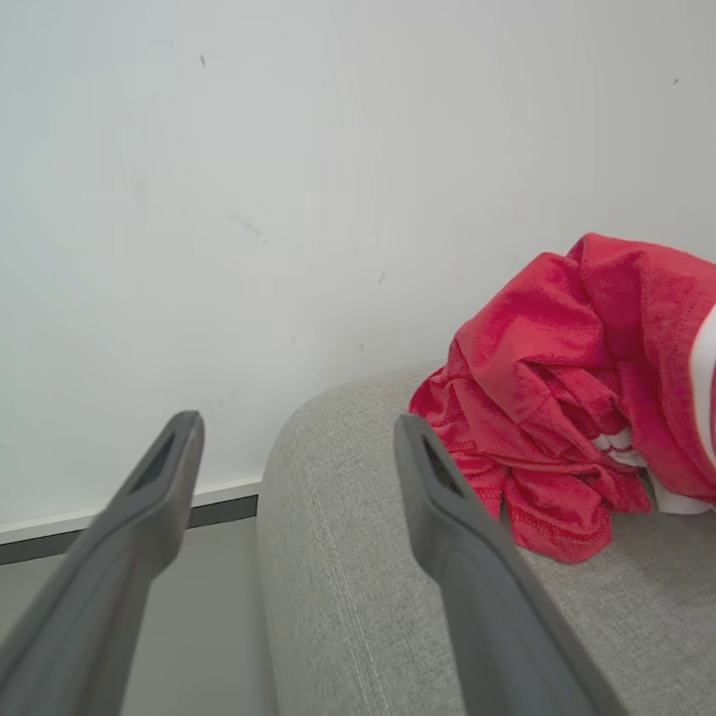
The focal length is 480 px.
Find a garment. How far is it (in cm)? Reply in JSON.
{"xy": [590, 389], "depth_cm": 20.0}
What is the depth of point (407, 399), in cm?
35.2
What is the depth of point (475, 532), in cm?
7.6
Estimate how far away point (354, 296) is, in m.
0.608
